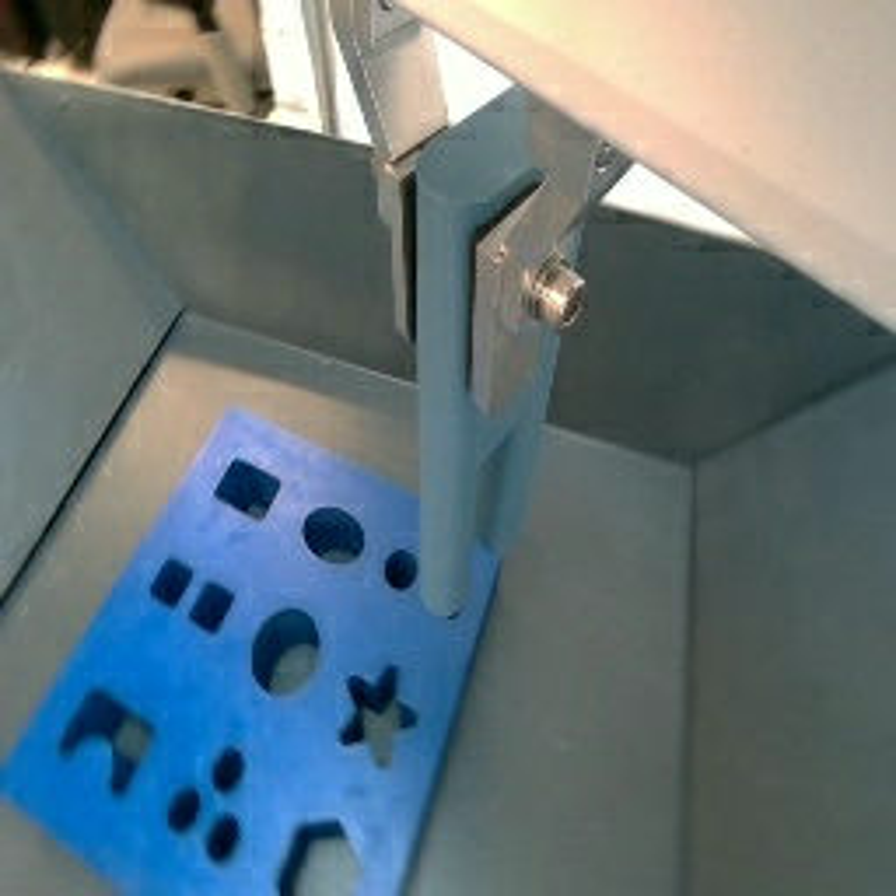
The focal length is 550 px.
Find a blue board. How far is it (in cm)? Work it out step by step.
Pixel: (218, 715)
Opposite edges: (108, 596), (431, 793)
Size in the image = √((431 − 108)² + (793 − 596)²) = 378 px
True size ≈ 22.8 cm
Distance from the camera = focal length × true size / size in the image = 550 × 22.8 / 378 = 33.2 cm
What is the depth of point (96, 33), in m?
1.131
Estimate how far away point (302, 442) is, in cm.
41.0
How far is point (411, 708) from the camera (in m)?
0.326
